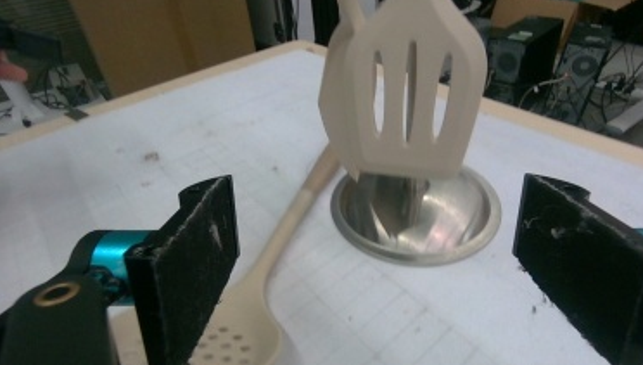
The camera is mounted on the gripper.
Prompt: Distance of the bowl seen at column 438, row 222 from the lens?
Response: About 303 mm from the camera.

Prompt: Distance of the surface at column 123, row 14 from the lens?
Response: About 1654 mm from the camera.

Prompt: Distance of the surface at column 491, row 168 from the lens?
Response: About 361 mm from the camera.

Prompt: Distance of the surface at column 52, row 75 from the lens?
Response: About 2069 mm from the camera.

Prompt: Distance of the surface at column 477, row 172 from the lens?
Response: About 358 mm from the camera.

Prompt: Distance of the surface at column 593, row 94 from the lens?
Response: About 1724 mm from the camera.

